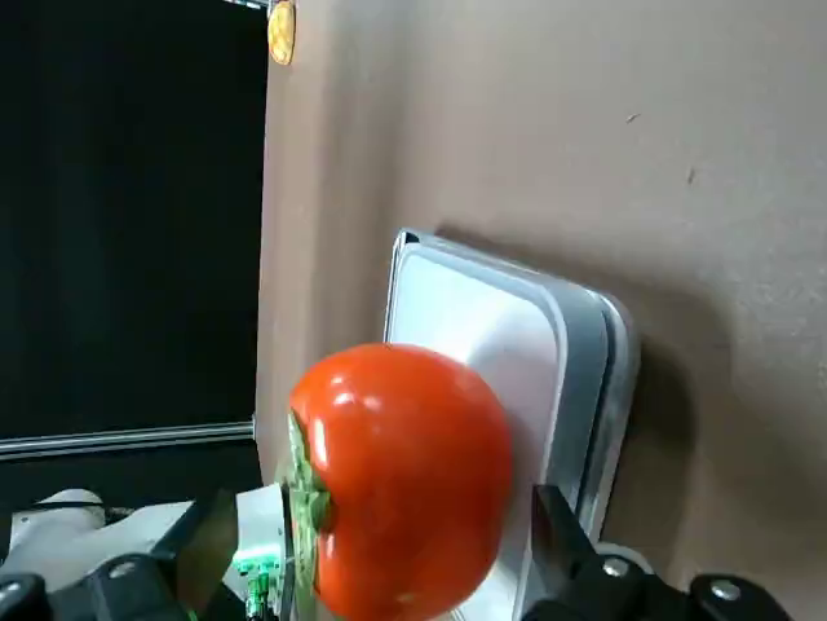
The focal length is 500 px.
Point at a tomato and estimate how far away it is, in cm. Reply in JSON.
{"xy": [403, 430], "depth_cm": 13.9}
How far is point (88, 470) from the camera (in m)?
1.287
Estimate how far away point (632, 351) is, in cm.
14.6
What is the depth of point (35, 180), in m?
1.124
